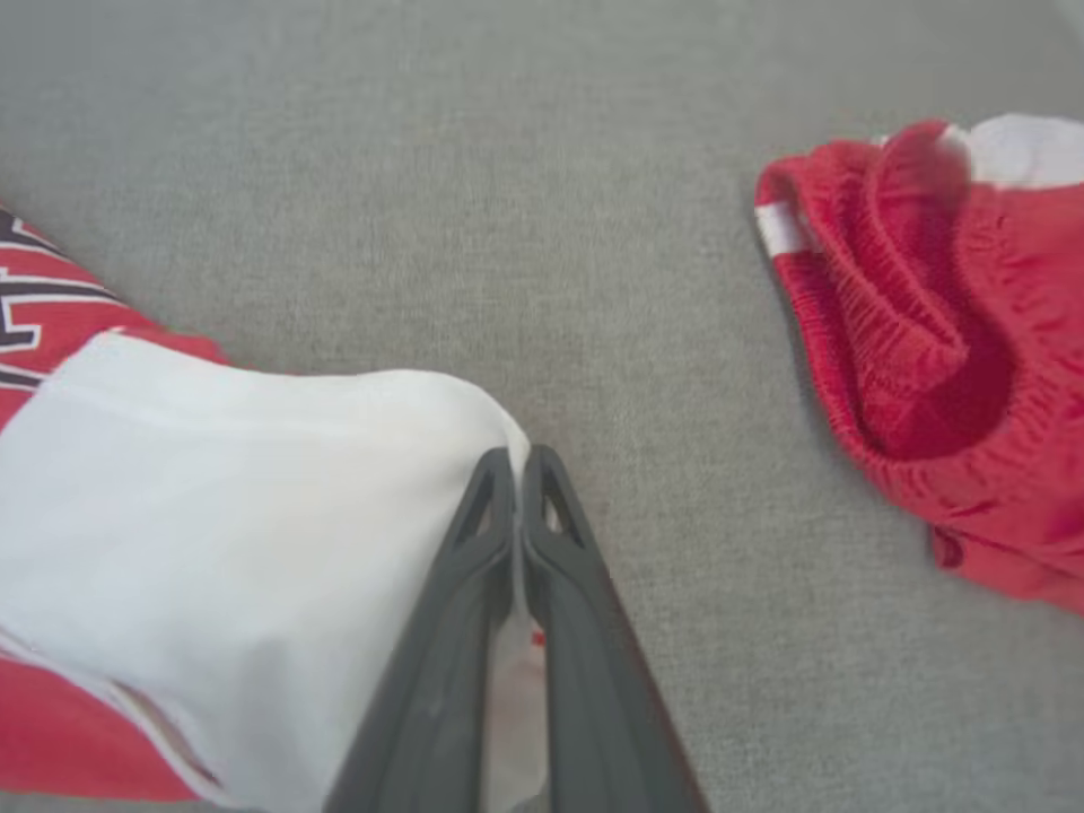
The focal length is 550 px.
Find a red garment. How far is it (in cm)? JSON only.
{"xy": [1016, 267], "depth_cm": 16.0}
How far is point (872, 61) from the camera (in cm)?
22.7
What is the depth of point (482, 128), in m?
0.20
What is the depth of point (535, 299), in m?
0.18
